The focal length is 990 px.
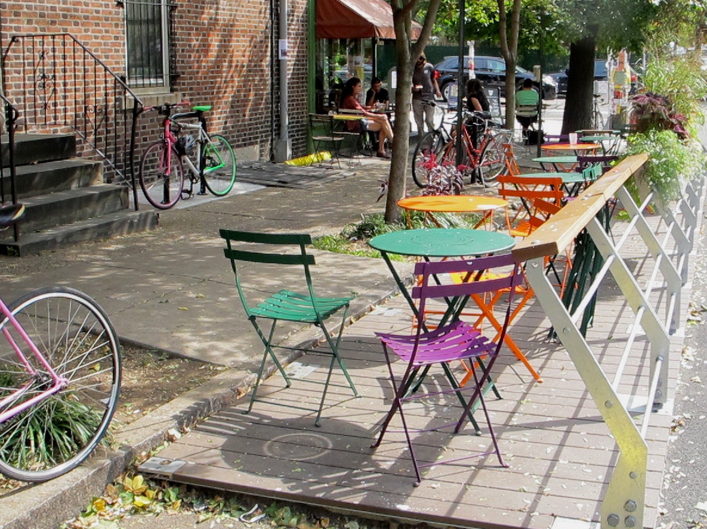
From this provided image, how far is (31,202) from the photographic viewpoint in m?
9.48

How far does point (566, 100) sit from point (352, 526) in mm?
17592

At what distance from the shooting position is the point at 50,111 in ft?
36.4

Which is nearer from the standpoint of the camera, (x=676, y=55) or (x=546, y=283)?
(x=546, y=283)

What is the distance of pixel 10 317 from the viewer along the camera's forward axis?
14.2ft

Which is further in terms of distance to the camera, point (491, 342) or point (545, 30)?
point (545, 30)

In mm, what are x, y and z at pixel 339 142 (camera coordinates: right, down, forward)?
(-255, -2190, 17558)

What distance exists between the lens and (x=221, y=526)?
4440 millimetres

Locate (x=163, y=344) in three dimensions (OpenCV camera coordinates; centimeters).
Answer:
(-123, 51, 649)

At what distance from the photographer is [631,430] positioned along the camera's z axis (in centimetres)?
402

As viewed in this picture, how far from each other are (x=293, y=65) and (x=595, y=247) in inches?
444

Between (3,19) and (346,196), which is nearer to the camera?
(3,19)

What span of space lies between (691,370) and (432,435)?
229 cm

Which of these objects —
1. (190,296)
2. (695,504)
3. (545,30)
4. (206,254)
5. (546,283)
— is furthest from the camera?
(545,30)

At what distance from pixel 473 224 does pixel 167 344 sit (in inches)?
199

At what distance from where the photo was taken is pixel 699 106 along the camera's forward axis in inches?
503

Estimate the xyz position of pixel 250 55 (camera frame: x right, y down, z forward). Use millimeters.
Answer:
(-1605, -3281, 15347)

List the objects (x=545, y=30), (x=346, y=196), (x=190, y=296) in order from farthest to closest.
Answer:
(x=545, y=30)
(x=346, y=196)
(x=190, y=296)

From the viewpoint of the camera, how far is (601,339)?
22.6 feet

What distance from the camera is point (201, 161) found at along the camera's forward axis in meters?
12.7

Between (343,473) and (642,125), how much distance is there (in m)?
7.25

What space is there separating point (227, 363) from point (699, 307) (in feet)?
13.6

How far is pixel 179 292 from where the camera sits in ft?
25.5
